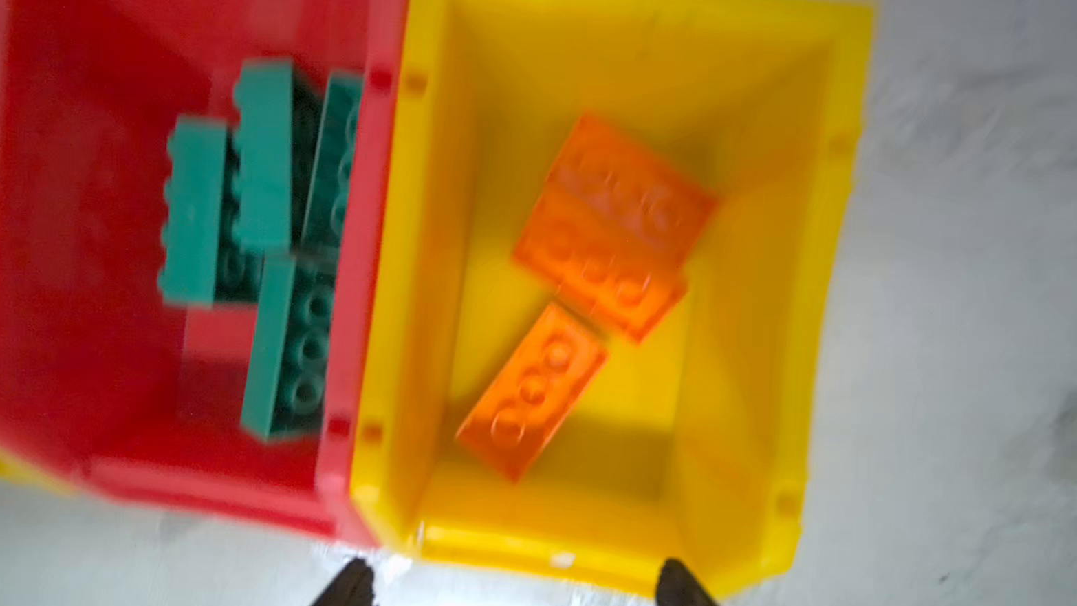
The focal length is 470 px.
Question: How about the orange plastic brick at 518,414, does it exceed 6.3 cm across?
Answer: No.

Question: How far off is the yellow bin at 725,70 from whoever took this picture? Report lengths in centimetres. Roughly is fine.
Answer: Seen from the camera, the yellow bin at 725,70 lies at a depth of 14 cm.

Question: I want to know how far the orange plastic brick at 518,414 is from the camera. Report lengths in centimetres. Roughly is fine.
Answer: The distance from the camera to the orange plastic brick at 518,414 comes out to 19 cm.

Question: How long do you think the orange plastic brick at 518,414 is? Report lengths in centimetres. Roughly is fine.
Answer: Lengthwise, the orange plastic brick at 518,414 comes in at around 6 cm.

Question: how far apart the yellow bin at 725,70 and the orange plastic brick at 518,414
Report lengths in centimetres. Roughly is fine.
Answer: The 3D distance between the yellow bin at 725,70 and the orange plastic brick at 518,414 comes to 13 cm.

